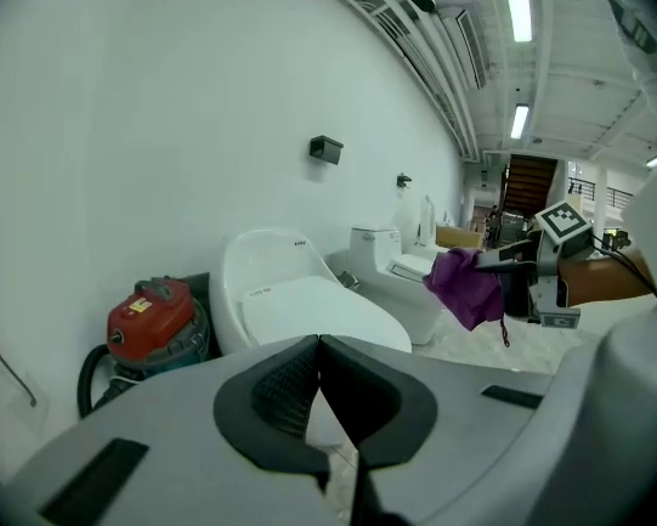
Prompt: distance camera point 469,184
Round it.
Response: ~508 cm

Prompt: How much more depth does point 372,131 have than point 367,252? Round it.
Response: ~19 cm

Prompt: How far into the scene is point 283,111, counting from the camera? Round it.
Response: ~76 cm

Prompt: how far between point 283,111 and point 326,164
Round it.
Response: ~41 cm

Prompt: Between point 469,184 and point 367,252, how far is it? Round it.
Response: ~656 cm

